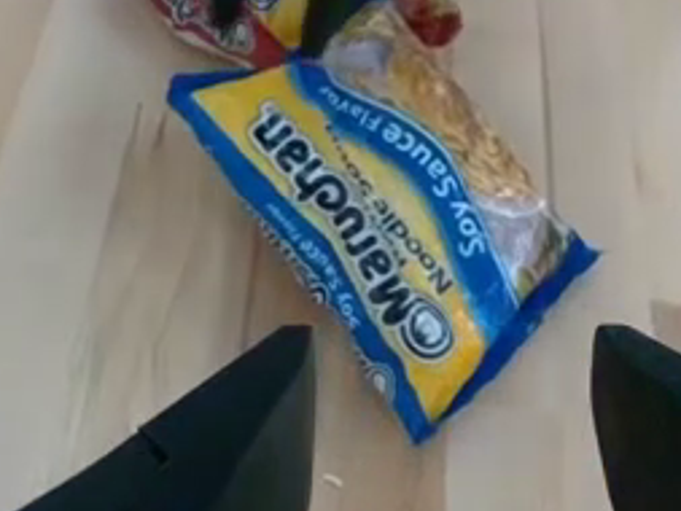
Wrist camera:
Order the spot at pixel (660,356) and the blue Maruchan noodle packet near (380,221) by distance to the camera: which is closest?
The spot at pixel (660,356).
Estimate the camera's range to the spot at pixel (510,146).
38.6 centimetres.
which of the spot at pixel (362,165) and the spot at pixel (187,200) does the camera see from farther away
The spot at pixel (187,200).
